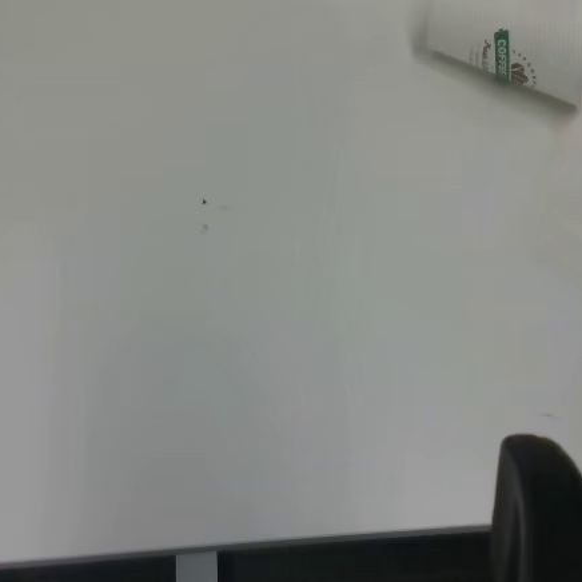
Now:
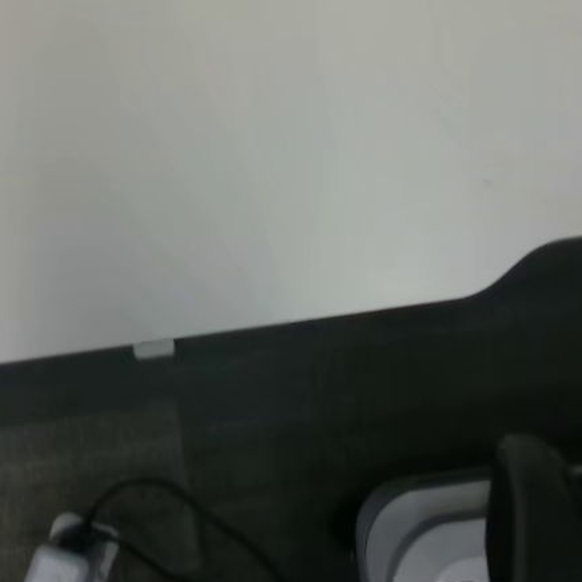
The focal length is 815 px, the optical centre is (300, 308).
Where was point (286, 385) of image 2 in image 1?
out of view
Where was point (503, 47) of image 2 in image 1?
[556, 298]
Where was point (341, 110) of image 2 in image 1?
[408, 341]
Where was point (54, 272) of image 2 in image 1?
[132, 471]
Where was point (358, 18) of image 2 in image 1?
[425, 269]
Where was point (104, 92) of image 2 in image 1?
[201, 317]
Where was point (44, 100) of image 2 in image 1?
[149, 321]
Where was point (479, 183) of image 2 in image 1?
[541, 413]
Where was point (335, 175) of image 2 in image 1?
[402, 397]
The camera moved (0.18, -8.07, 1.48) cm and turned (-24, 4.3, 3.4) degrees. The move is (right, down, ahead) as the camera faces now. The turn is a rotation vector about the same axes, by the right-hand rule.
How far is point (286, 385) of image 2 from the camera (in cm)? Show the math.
Match in image 1: out of view, so can't triangulate
Depth ≈ 146.3 cm
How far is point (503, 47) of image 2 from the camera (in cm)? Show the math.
Match in image 1: (556, 298)
Lens distortion: small
With the camera's turn undone = (556, 298) rotated by (24, -4.3, -3.4) degrees = (500, -78)
Parallax in y = -78 − 47 = -125 px
Pixels from centre = -78 − 308 = -386 px
Depth = (focal length × move down − pixels from centre × move ahead) ÷ parallax = (815 × (-8.07) − (-386) × 1.48) ÷ (-125) = (-6577.05 − (-571.28)) ÷ (-125) = -6005.77 ÷ (-125) = 48.0 cm
